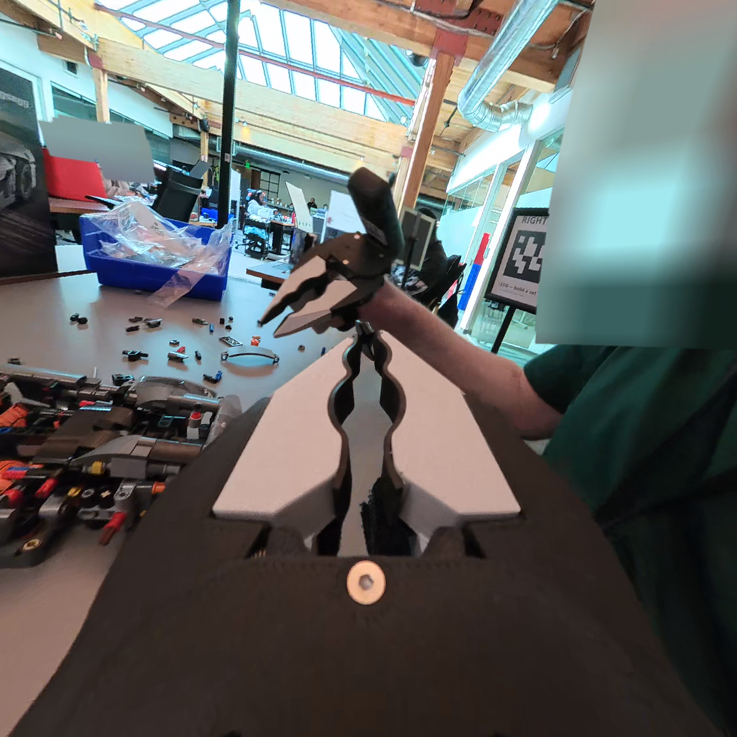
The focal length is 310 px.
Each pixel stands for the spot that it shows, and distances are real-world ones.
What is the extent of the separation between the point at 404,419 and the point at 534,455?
33mm

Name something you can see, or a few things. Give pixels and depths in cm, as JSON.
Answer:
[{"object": "partly built lego car model", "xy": [99, 430], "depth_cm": 18.7}, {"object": "blue bin", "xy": [159, 275], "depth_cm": 52.7}]

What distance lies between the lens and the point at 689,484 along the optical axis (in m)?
0.227

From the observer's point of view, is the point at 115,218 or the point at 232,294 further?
the point at 232,294

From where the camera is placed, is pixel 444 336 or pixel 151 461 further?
pixel 444 336

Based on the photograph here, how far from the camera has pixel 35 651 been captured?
0.417 feet

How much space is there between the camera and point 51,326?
36.2 centimetres

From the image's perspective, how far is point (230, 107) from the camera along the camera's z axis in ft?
4.390

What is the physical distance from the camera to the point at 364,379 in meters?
0.440

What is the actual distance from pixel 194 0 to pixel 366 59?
9.083ft

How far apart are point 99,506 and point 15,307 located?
0.394 meters

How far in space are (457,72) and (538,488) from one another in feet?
17.907

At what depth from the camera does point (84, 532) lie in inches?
6.78

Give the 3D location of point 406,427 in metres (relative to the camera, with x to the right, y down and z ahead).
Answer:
(0.010, 0.016, 0.083)

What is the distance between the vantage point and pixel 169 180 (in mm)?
1963

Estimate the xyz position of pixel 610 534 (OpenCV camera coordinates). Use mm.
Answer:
(202, 139, 258)

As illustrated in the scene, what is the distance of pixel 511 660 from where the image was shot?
41 millimetres
